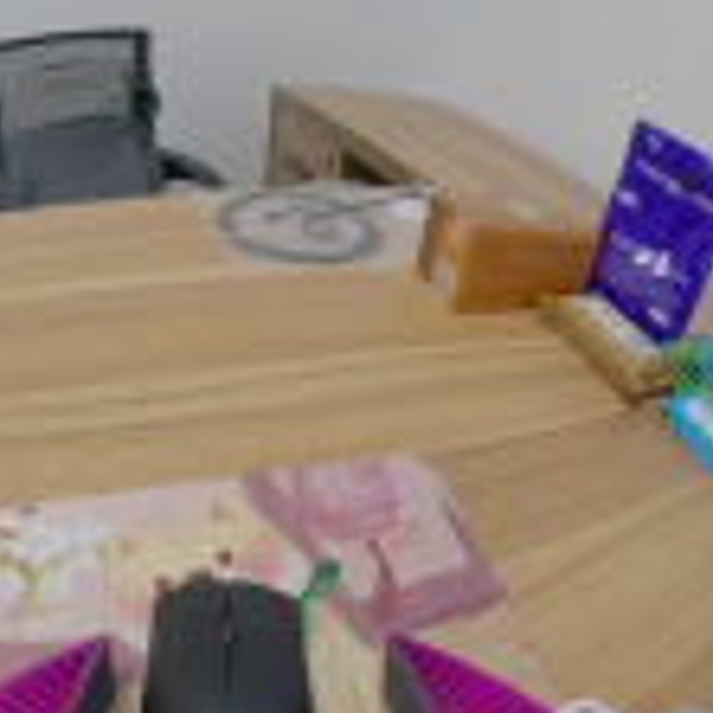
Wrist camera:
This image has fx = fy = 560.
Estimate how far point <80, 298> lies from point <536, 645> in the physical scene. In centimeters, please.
It's about 36 centimeters.
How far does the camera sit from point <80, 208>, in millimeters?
Around 488 millimeters.
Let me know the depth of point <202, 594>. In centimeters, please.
Roughly 19 centimeters.
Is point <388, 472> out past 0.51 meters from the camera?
Nope
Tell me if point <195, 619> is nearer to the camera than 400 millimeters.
Yep
